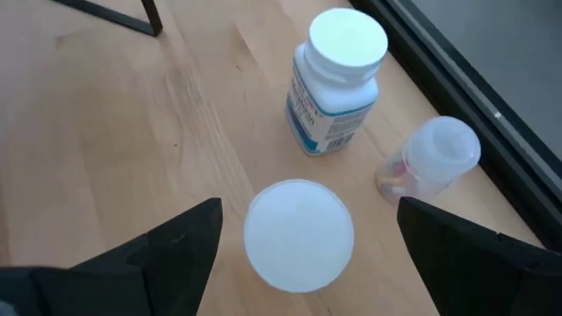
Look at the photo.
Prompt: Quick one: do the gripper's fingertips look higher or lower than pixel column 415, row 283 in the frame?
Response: Higher

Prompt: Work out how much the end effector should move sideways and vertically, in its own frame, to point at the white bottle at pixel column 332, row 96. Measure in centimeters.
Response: Right by 1.5cm, up by 3.5cm

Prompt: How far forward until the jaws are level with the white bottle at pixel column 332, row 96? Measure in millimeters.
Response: 52mm

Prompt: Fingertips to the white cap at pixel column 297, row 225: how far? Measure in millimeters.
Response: 10mm

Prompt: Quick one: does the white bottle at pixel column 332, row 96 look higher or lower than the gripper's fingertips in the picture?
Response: Higher

